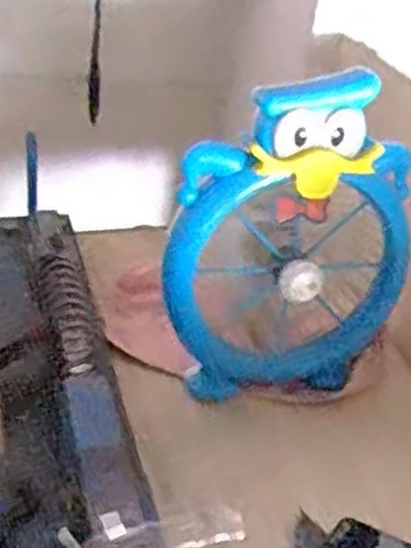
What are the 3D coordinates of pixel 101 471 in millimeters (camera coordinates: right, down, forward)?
(-60, 113, 454)

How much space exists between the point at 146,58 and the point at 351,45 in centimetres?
43.0

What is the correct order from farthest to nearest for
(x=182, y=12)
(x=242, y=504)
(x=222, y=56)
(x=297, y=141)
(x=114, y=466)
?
1. (x=222, y=56)
2. (x=182, y=12)
3. (x=242, y=504)
4. (x=297, y=141)
5. (x=114, y=466)

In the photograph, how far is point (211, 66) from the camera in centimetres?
130.9

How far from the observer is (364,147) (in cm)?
65.0

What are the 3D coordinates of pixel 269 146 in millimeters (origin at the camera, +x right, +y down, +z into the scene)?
(53, -106, 634)

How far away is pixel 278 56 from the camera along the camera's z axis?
1.30 meters

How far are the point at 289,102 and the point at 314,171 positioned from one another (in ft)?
0.21

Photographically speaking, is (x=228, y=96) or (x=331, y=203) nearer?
(x=331, y=203)

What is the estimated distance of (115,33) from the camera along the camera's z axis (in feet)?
3.80

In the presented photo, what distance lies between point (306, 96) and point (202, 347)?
25.6 centimetres

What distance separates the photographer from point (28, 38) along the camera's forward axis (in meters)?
1.19

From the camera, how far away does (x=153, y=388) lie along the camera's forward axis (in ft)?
2.44

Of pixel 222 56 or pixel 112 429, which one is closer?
pixel 112 429

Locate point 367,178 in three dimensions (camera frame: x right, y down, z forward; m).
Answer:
(0.140, -0.083, 0.667)

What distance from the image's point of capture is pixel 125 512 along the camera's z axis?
1.411 ft

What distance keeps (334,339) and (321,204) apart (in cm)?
15.1

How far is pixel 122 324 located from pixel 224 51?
63.0 cm

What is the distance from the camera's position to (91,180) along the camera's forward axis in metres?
1.49

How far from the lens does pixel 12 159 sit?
1.37 meters

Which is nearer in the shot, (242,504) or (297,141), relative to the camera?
(297,141)

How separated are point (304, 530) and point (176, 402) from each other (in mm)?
180

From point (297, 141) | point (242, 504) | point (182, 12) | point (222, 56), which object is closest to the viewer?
point (297, 141)
